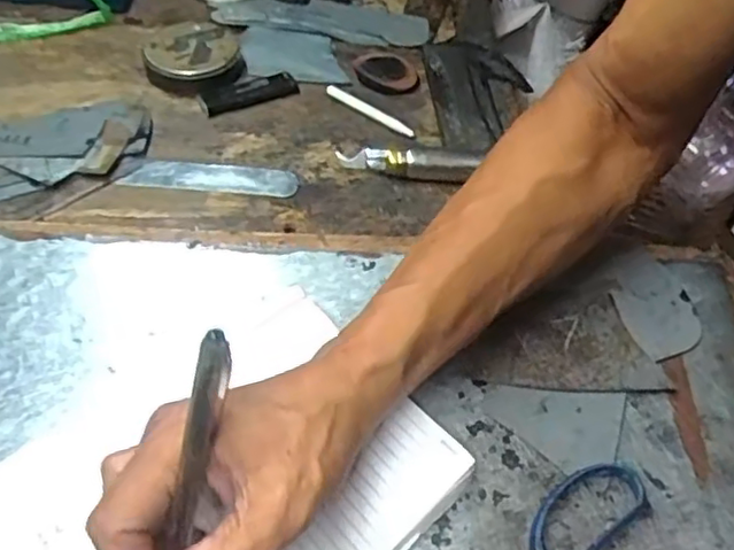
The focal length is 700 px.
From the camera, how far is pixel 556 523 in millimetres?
342

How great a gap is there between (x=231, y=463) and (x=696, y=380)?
0.263m

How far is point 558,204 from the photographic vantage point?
35.7 centimetres

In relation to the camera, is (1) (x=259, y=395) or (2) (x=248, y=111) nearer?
(1) (x=259, y=395)

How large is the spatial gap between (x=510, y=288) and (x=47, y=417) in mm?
243

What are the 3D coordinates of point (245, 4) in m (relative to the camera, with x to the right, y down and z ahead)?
(-0.122, -0.274, 0.699)

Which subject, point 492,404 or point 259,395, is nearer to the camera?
point 259,395

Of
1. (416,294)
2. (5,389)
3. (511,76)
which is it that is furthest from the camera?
(511,76)

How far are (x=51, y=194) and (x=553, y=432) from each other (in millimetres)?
367

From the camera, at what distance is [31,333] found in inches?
15.60

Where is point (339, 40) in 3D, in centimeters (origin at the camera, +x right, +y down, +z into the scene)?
(-2.6, -22.5, 65.9)

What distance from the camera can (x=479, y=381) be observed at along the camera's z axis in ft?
1.262

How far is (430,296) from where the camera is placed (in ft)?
1.091

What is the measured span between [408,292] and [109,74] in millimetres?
385

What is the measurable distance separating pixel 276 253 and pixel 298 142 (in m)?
0.139

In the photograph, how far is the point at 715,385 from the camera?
0.386 metres

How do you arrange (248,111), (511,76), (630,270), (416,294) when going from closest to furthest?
(416,294) < (630,270) < (248,111) < (511,76)

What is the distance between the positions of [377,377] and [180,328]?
5.47 inches

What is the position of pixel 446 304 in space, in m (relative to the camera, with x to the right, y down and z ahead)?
(0.039, 0.014, 0.336)

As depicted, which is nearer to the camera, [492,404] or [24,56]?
[492,404]

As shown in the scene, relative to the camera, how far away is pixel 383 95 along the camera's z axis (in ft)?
1.937

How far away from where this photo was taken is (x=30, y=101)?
0.555 m

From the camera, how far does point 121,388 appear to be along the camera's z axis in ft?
1.247
